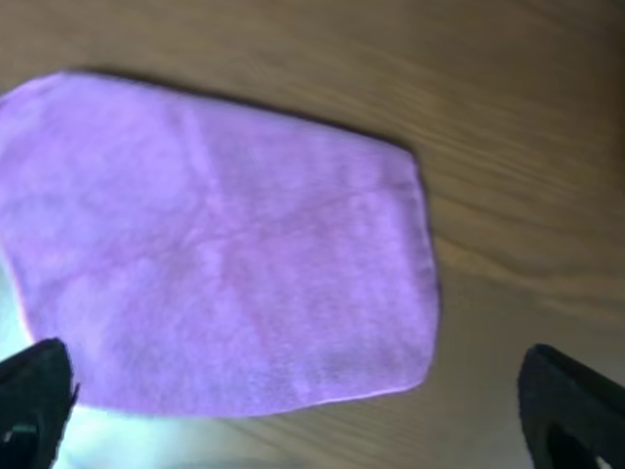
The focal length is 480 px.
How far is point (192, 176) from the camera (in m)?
0.336
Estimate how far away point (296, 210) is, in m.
0.342
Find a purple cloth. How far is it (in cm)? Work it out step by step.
Location: (204, 223)
Endpoints: (194, 97), (194, 415)
Size in the image = 415 − 97 = 318 px
True size ≈ 23.5 cm
Depth = focal length × true size / size in the image = 480 × 23.5 / 318 = 35.5 cm
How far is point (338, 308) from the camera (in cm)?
35.0
